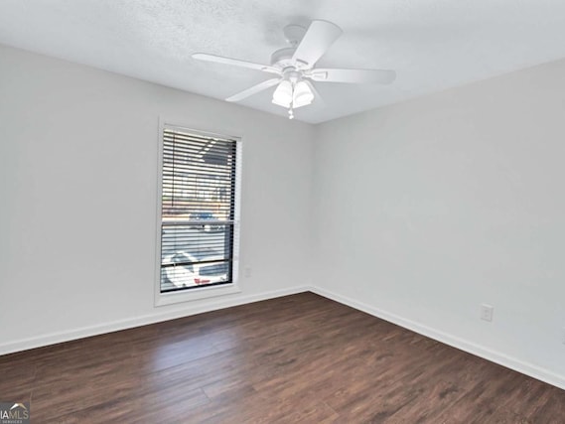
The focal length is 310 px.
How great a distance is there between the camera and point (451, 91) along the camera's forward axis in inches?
112

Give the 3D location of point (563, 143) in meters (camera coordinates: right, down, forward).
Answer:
(2.03, -0.49, 2.21)

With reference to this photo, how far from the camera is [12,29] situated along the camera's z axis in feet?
6.89

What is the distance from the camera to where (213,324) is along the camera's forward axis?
3.13 meters

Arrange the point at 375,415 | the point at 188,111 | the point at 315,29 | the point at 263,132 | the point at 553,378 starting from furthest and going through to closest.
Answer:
the point at 263,132, the point at 188,111, the point at 553,378, the point at 375,415, the point at 315,29

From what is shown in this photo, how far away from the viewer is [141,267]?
3015mm

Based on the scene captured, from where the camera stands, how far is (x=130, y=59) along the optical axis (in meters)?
2.48

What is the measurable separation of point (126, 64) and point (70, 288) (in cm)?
197

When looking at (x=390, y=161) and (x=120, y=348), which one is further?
(x=390, y=161)

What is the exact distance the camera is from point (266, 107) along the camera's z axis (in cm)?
366

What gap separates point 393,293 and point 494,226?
1231mm

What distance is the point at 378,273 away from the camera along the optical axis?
3516 mm

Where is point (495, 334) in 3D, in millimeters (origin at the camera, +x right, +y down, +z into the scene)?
(1785, 1021, 2567)

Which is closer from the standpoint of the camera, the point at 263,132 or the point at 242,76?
the point at 242,76

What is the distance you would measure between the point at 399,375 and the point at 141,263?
8.09 feet

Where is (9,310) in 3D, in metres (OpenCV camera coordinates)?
(-2.13, 0.77, 2.41)

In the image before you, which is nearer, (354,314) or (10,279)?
(10,279)

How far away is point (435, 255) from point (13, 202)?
365 cm

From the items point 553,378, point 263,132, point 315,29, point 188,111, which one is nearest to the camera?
point 315,29

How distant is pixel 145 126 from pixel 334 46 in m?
1.91

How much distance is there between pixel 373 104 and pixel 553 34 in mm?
1636

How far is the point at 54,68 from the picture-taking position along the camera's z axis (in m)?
2.51

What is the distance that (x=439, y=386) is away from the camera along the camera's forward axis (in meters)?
2.16
